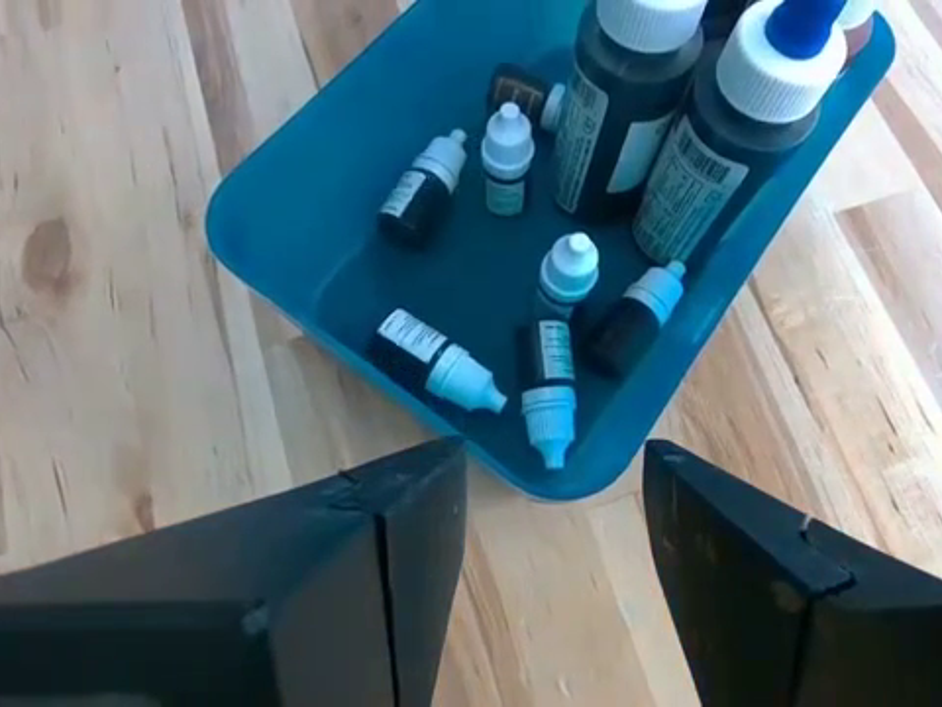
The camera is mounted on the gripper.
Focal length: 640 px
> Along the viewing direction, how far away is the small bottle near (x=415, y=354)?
approximately 0.20 m
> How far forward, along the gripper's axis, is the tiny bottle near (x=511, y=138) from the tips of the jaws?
approximately 0.12 m
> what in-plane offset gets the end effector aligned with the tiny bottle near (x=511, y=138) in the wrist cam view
left: 0.01 m, up: 0.05 m
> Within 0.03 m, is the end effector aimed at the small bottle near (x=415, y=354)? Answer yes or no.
no
